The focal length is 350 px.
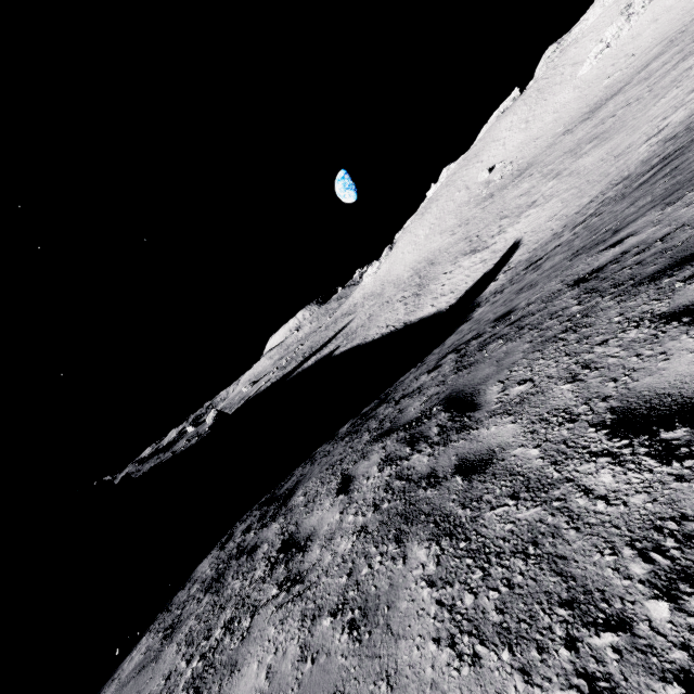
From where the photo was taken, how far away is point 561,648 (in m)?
1.40

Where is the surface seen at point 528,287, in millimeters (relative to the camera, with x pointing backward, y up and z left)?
(-9383, 1598, -4911)

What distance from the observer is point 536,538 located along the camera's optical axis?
75.6 inches

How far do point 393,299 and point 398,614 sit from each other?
181ft

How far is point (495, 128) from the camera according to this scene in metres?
69.3

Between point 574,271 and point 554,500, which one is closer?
point 554,500

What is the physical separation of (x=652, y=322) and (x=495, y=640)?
2574 millimetres

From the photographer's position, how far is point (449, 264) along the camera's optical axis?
44.3m

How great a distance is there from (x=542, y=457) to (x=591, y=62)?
2905 inches

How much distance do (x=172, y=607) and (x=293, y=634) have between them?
450cm

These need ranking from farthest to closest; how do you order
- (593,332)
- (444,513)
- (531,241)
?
(531,241) → (593,332) → (444,513)

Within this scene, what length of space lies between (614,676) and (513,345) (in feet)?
13.3

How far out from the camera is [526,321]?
18.4 ft

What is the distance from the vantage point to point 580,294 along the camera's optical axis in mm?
4730

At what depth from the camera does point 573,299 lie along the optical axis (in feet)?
15.6

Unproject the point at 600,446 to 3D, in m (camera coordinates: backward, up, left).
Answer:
(-2.13, -0.61, -1.56)

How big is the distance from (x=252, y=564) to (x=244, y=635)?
205 centimetres

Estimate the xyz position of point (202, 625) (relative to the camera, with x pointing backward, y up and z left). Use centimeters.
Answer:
(-425, -341, 177)

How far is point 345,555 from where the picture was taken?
123 inches

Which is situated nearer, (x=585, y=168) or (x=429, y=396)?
(x=429, y=396)

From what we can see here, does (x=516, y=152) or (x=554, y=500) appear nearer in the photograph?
(x=554, y=500)

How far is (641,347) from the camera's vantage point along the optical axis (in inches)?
102

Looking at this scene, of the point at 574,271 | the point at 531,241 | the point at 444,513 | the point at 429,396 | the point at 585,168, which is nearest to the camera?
the point at 444,513
